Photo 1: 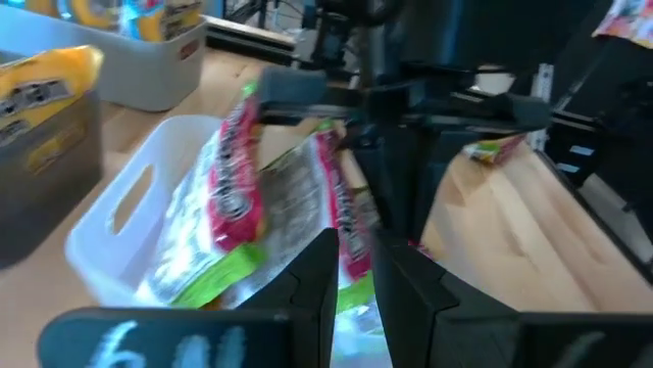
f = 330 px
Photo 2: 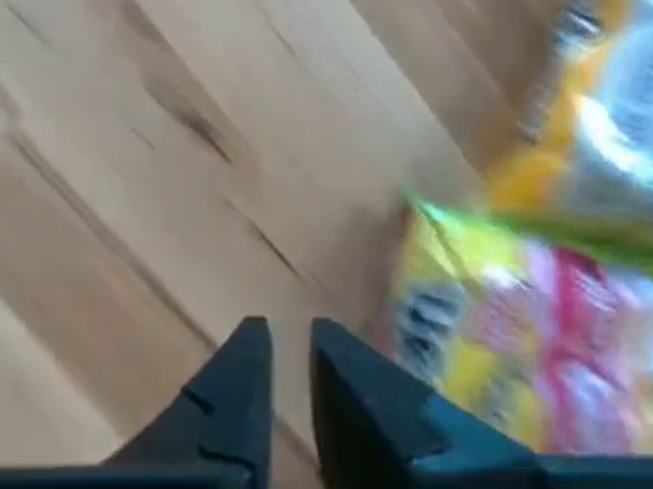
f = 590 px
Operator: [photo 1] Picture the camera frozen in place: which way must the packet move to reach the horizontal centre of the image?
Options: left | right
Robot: right
